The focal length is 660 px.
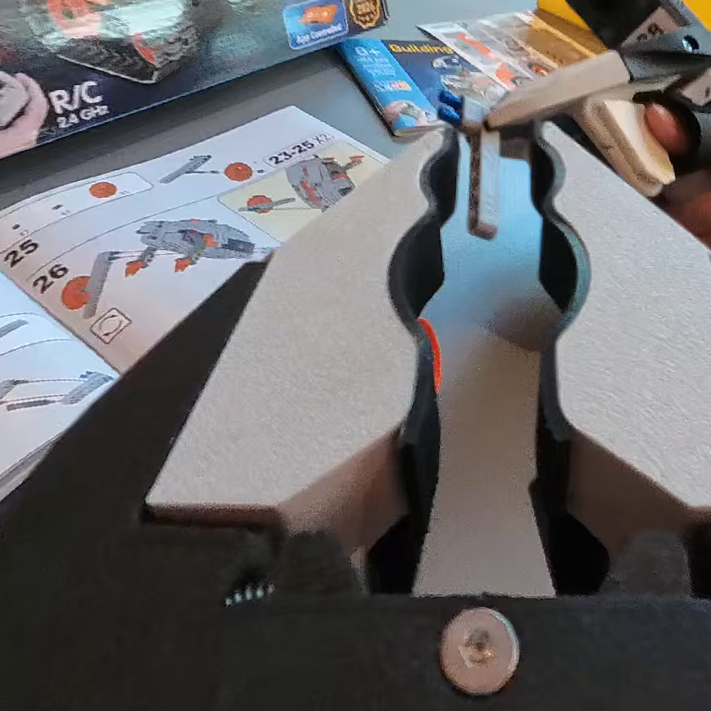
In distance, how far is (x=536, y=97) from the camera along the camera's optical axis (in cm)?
22.0

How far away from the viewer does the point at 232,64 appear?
1.235ft

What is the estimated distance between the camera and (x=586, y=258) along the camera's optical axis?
89mm

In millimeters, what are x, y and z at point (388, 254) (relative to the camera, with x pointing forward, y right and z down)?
(97, 5, -15)

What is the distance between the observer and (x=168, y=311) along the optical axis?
0.929 ft

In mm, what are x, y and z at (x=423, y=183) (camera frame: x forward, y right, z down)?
(109, 11, -30)

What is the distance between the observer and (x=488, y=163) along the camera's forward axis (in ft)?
0.713

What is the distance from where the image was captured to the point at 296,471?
0.246 feet

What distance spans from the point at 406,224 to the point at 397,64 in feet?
1.302

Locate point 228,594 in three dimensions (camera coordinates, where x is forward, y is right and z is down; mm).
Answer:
(68, -10, 19)

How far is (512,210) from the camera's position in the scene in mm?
356

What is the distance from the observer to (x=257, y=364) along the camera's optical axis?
8.6 centimetres

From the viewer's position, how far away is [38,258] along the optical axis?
11.86 inches
